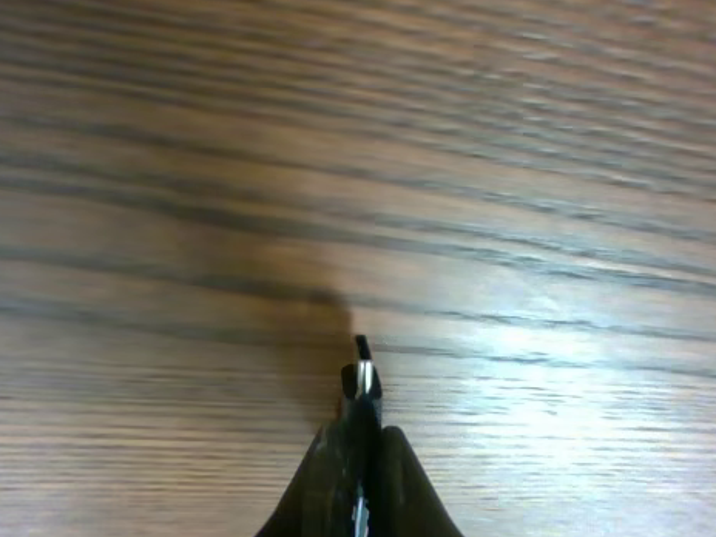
Q1. Is the surface at [520, 253] further back in the scene than the surface at [557, 502]?
A1. nope

Q2. Give me the direct distance from the charger at [363, 372] to the surface at [354, 47]. Use cm. Tell me briefly.
A2. Straight line: 5 centimetres.

Q3. How far into the scene is the surface at [418, 358], counting from the camera? Use cm. Tell me briefly.
A3. Roughly 10 centimetres from the viewpoint.

